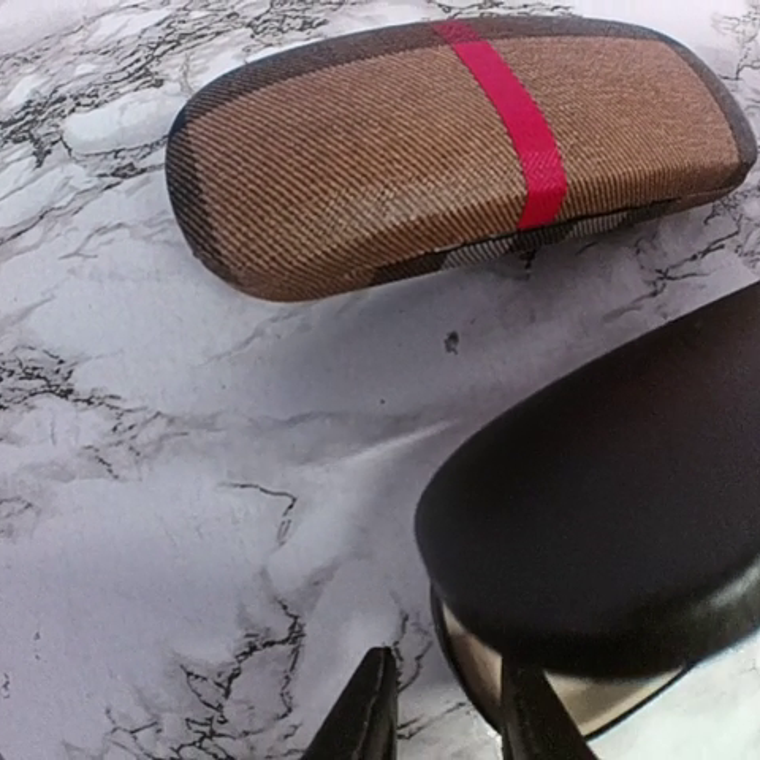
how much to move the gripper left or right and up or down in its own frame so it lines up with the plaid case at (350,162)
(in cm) 1.8 to the left; 8.7 up
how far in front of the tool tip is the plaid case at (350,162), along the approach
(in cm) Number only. 3.7
